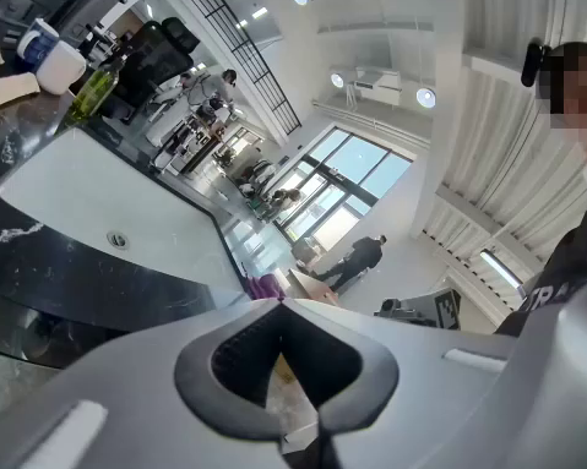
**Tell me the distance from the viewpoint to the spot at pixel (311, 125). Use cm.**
582.7

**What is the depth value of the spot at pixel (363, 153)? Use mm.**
5011

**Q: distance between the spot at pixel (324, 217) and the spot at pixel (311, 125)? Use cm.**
349.5

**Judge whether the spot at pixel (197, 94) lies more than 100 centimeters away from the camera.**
Yep

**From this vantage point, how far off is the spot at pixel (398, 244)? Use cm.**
386.7

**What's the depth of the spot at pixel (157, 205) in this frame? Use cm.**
35.3

